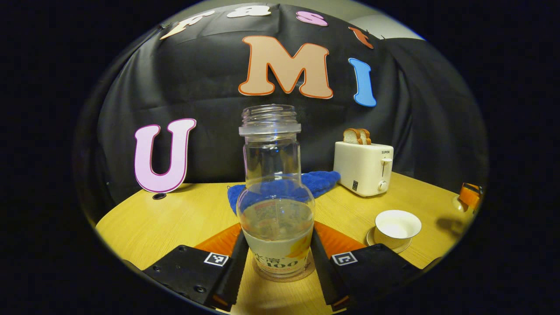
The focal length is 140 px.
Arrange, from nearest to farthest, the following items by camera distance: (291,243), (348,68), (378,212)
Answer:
1. (291,243)
2. (378,212)
3. (348,68)

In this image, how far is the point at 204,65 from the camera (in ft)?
1.062

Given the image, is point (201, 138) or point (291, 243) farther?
point (201, 138)

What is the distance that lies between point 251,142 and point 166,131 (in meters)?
0.481

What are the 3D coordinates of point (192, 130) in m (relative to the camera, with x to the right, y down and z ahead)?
(-0.284, -0.112, 0.387)

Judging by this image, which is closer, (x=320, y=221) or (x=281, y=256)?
(x=281, y=256)

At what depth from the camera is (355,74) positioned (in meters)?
0.437

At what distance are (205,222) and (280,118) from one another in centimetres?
27.3

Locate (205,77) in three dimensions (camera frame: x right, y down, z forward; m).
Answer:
(-0.245, -0.315, 0.342)

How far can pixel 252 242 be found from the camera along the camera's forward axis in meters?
0.090

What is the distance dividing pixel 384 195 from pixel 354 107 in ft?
1.297

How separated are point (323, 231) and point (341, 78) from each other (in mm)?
593

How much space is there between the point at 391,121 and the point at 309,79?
436mm

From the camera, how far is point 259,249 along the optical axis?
89 mm

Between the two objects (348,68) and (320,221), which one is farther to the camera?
(348,68)

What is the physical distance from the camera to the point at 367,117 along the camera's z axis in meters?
0.501

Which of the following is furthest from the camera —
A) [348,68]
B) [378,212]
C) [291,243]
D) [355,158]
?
[348,68]

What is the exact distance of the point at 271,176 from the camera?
0.281 ft

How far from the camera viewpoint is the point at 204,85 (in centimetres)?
34.9

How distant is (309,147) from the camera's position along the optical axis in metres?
0.487

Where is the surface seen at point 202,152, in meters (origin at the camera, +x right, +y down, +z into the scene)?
(-0.255, -0.030, 0.414)

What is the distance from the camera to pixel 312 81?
41.2 cm

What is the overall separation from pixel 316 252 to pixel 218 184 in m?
0.437
